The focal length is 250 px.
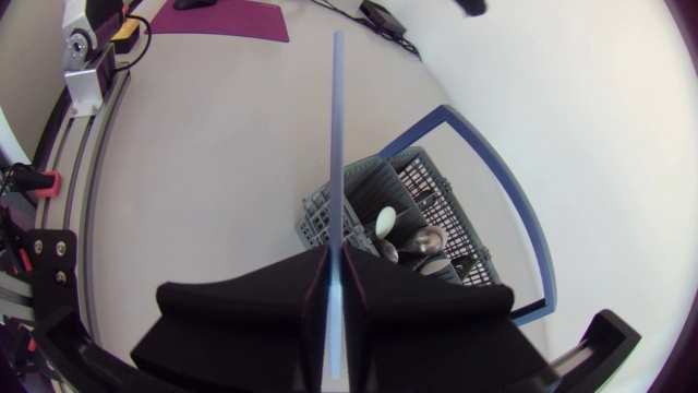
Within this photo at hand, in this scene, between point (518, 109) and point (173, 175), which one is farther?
point (518, 109)

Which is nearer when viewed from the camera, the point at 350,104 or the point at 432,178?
the point at 432,178

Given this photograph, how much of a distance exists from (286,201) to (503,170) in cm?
24.8

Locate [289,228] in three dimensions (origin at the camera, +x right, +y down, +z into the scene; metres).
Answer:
(-0.060, 0.055, 0.295)

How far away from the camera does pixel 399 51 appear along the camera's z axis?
0.805 meters

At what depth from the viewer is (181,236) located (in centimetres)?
22.9

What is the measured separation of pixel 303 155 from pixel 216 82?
0.200 m

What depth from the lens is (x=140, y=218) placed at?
0.211m

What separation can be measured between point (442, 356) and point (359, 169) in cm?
21.9

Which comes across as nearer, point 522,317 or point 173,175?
point 522,317

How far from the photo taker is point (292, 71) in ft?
1.495

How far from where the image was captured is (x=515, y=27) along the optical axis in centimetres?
50.8

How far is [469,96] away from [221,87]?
729 millimetres

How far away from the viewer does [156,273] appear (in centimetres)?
19.6

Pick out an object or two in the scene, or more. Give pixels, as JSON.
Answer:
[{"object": "basket", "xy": [437, 202]}]

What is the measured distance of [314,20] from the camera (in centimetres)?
64.4

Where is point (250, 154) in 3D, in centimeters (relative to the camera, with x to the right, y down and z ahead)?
(-12.0, -4.0, 32.1)

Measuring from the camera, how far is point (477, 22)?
2.039 ft
